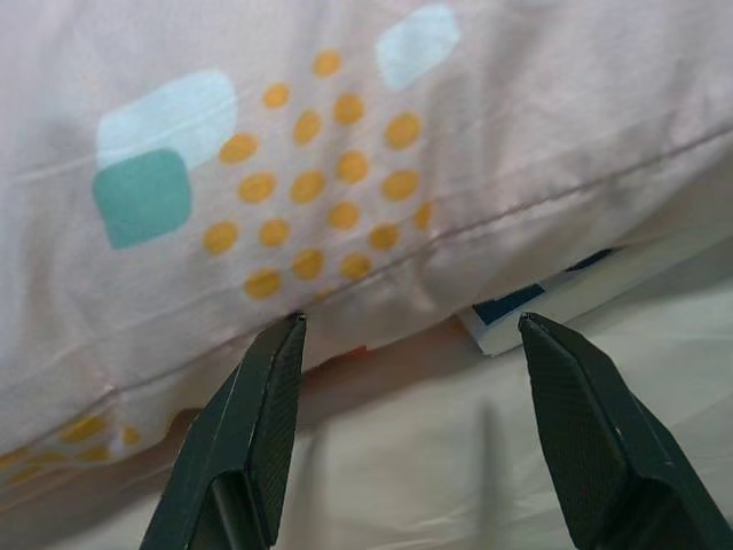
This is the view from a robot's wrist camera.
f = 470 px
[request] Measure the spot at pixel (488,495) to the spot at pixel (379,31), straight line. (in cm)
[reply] 16.5
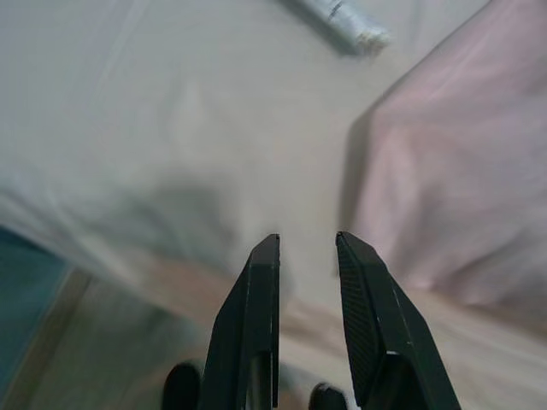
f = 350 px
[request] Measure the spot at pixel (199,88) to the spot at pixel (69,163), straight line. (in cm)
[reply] 10.2
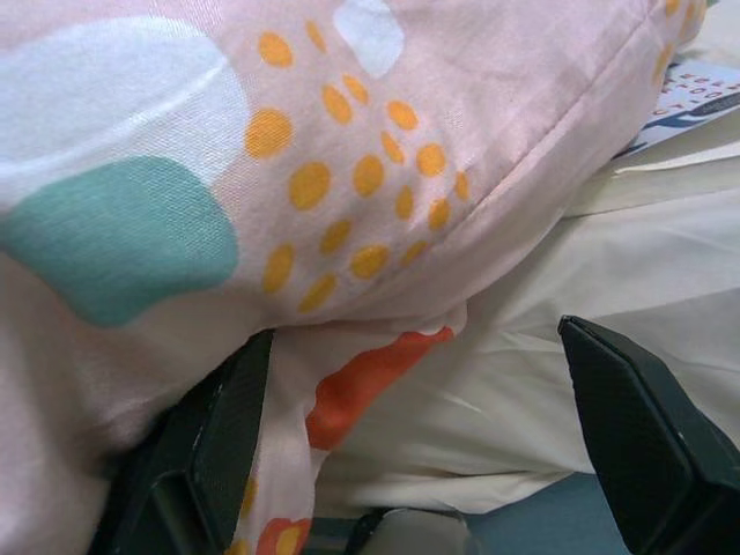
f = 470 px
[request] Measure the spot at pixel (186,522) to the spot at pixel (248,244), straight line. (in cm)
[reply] 4.3
